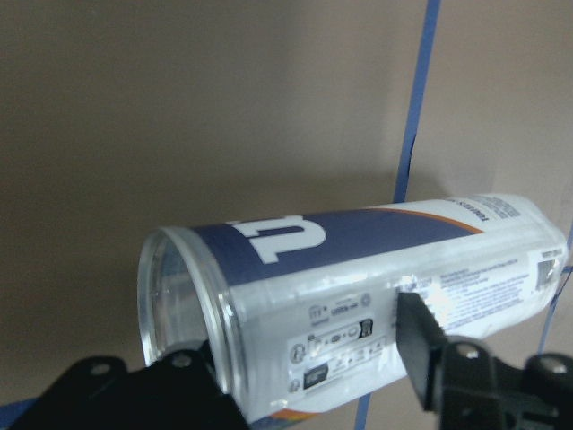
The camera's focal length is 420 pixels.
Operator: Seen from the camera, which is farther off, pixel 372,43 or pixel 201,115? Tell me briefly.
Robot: Pixel 372,43 is more distant.
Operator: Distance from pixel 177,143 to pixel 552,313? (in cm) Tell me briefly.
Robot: They're about 39.8 centimeters apart.
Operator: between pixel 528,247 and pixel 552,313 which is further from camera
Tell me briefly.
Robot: I'd go with pixel 552,313.
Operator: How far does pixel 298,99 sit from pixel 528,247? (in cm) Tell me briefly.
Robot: Close to 12.5 centimeters.
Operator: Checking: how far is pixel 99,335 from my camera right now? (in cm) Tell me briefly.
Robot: Maybe 16.5 centimeters.
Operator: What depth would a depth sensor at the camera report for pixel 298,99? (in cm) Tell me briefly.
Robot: Roughly 18.5 centimeters from the viewpoint.
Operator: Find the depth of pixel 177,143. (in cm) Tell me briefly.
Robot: Estimated at 16.2 centimeters.
